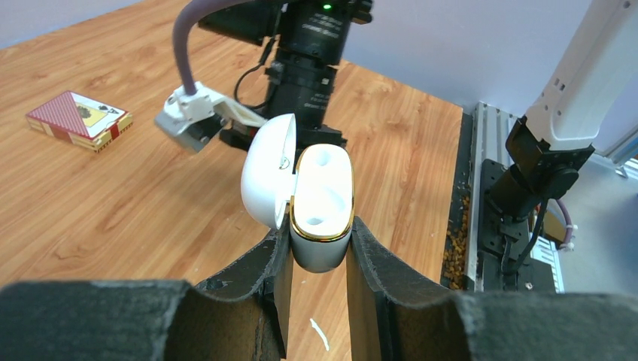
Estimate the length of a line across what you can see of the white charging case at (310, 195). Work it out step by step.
Real span ≈ 4.7 cm
Opposite edges: (254, 138), (349, 235)
Span in the image = √((349 − 254)² + (235 − 138)²) = 136 px
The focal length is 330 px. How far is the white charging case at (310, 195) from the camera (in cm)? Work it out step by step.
Depth = focal length × real span ÷ span in the image = 330 × 4.7 ÷ 136 = 11.4 cm
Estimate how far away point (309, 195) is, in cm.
11.7
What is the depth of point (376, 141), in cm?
53.7
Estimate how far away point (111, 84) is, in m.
0.486
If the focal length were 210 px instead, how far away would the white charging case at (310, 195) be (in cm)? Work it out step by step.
Depth = focal length × real span ÷ span in the image = 210 × 4.7 ÷ 136 = 7.3 cm
